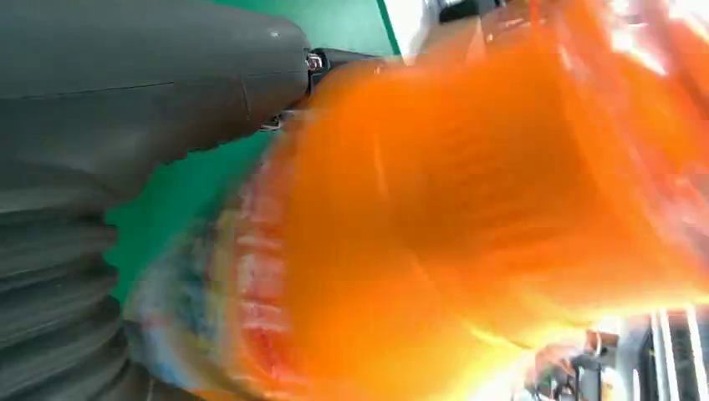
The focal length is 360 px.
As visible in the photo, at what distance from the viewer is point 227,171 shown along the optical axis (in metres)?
0.376

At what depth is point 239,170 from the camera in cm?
38.9

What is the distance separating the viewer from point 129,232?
0.293 metres
